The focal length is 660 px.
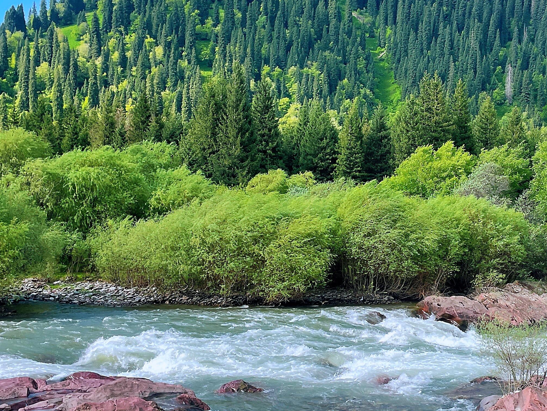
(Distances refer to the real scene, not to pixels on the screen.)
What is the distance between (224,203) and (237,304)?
677 cm

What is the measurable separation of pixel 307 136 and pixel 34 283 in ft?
133

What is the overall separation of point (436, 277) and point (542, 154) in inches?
796

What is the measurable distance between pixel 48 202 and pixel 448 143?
38.5 m

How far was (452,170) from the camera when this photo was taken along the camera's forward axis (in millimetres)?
62866

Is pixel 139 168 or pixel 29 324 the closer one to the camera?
pixel 29 324

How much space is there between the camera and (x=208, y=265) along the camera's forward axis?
3961 cm

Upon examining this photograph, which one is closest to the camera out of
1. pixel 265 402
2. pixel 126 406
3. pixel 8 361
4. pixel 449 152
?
pixel 126 406

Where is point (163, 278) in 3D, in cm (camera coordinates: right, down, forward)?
(-643, 439, 4070)

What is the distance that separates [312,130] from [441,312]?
44.9m

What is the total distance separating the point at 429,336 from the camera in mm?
29772

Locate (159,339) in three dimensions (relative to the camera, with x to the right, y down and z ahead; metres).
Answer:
(-4.51, 5.41, 27.19)

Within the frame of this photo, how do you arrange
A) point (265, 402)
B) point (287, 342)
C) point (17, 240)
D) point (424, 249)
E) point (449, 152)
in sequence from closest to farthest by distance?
1. point (265, 402)
2. point (287, 342)
3. point (17, 240)
4. point (424, 249)
5. point (449, 152)

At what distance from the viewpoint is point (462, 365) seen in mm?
23235

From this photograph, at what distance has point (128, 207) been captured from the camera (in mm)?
51737

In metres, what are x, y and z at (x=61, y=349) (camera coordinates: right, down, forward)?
(-7.77, 5.38, 25.63)

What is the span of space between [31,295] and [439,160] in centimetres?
3908

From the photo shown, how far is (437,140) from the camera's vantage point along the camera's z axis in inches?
2962

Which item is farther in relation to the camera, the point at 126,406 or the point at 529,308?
the point at 529,308

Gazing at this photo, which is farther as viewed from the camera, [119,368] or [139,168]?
[139,168]

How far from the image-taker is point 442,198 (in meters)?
46.0

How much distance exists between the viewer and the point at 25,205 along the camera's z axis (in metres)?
44.4

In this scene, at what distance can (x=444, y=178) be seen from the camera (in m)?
62.4
